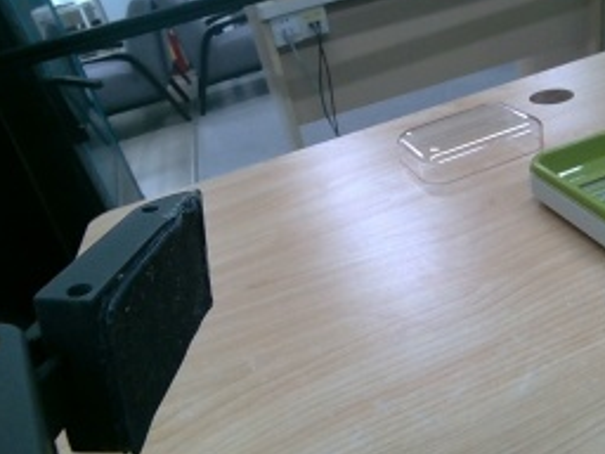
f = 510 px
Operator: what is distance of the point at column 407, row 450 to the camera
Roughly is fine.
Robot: 10 inches
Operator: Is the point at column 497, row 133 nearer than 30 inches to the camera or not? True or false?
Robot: true
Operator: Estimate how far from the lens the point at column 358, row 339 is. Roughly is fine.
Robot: 13 inches
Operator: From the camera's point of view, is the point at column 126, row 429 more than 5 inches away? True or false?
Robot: false
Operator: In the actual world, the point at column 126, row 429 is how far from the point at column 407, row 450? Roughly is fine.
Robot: 8 inches
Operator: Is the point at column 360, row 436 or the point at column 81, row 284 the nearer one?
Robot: the point at column 81, row 284
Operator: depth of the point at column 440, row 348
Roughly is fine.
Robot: 12 inches
